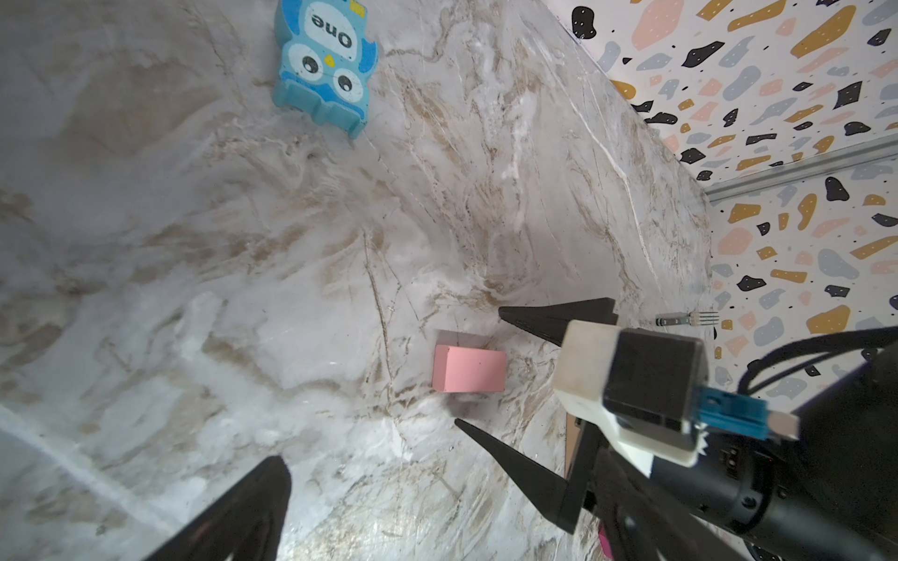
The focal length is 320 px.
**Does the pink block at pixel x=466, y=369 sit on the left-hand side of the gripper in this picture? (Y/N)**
N

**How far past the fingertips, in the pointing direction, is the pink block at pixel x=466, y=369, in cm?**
12.0cm

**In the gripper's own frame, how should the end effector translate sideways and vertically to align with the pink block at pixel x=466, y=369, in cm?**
1.8cm to the right; 5.9cm down

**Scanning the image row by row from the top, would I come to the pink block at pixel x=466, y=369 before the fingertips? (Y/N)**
Y

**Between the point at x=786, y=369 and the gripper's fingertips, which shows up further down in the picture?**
the gripper's fingertips

